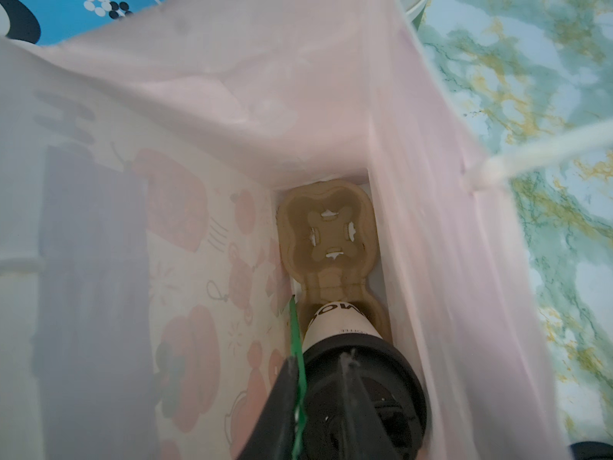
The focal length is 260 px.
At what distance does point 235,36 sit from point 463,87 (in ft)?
1.015

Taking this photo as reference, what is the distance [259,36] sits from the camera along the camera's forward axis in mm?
81

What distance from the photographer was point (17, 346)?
0.254ft

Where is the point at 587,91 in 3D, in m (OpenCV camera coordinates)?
(0.299, -0.139, 0.257)

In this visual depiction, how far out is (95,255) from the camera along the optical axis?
0.329 feet

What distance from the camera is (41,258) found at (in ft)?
0.277

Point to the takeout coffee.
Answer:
[341, 324]

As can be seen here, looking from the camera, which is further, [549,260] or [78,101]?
[549,260]

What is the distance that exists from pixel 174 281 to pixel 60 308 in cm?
5.3

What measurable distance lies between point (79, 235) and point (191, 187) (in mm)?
67

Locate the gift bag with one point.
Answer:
(444, 239)

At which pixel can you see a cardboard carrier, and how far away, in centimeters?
(328, 235), 31.0 centimeters

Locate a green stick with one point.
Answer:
(295,331)

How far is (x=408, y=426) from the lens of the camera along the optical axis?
0.142 m

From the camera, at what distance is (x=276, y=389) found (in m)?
0.076

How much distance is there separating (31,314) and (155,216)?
0.058 meters

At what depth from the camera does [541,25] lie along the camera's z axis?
0.272 m

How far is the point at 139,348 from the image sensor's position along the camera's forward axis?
114 mm

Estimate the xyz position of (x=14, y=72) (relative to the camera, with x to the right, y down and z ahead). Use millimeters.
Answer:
(-88, -44, 80)

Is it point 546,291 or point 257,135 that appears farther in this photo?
point 546,291
